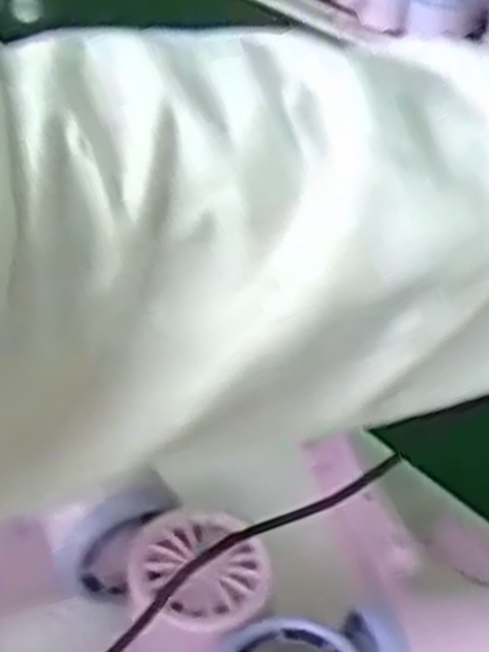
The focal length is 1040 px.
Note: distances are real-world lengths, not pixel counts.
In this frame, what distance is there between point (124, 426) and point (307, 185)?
2.98 inches

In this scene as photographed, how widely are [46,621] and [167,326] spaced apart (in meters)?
0.21

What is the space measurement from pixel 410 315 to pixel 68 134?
0.09 meters

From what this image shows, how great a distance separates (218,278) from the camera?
0.26 m

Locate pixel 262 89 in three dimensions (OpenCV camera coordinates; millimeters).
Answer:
(4, -57, 254)

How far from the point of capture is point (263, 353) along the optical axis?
0.863 ft

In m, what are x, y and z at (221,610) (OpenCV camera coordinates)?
(-0.008, 0.102, 0.367)

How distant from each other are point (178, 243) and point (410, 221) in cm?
5.6

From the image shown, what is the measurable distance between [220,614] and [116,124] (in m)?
0.19

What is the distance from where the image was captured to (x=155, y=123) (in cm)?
24.7

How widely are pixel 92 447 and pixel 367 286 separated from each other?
8.1 cm

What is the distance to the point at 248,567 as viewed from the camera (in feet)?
1.24

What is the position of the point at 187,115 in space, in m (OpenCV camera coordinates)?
(-0.013, -0.049, 0.248)

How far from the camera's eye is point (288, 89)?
25.6 cm

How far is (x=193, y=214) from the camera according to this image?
9.96 inches

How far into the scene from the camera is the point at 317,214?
0.833ft

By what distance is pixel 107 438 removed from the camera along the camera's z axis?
10.41 inches

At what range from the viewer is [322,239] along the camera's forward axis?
0.26 m
